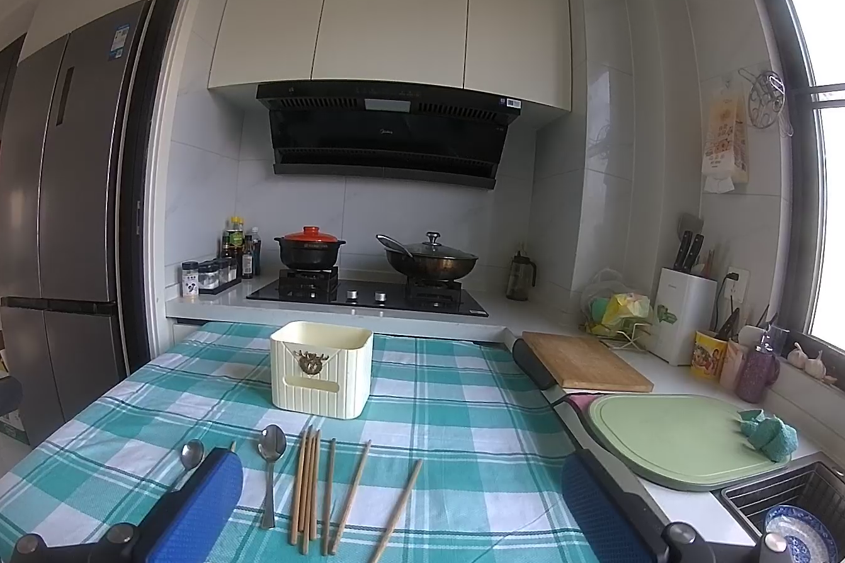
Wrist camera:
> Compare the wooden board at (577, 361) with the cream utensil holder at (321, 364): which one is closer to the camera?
cream utensil holder
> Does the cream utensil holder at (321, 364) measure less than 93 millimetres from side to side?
No
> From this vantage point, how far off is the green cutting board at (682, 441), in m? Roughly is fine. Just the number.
0.46
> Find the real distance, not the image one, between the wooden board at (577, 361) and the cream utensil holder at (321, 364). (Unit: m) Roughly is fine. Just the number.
0.52
